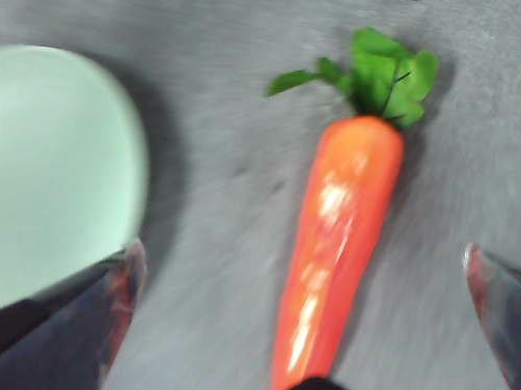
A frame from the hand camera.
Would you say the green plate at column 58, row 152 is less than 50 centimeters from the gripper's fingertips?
Yes

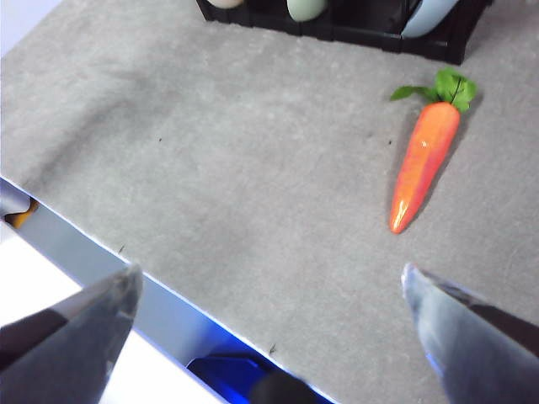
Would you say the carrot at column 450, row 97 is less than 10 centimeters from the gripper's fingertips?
No

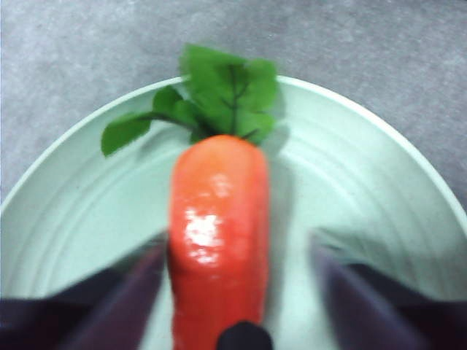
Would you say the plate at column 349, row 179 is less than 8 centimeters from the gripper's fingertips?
Yes

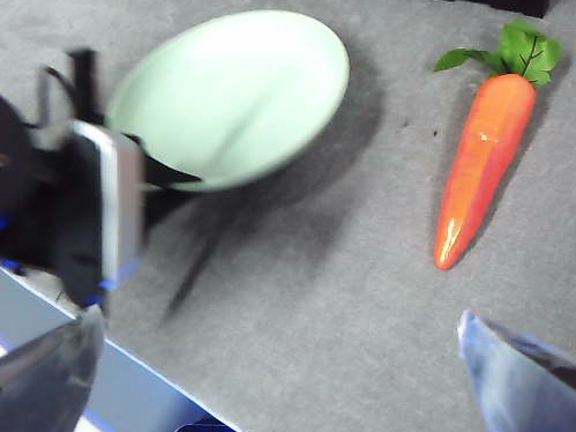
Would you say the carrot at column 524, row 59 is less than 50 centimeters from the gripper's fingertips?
Yes

